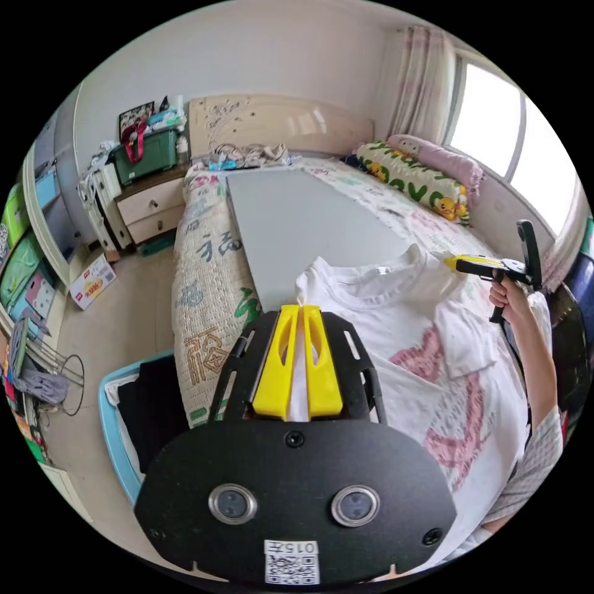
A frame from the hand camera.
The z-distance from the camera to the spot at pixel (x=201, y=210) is 78.6 centimetres.
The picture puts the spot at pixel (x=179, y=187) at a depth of 127.4 centimetres.
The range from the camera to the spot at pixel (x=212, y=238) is 63.8 centimetres.
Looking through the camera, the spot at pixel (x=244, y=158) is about 139.7 centimetres away.
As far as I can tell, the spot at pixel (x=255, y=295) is 48.6 centimetres from the camera.
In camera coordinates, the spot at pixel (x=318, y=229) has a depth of 68.9 centimetres.
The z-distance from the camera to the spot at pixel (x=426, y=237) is 84.9 centimetres.
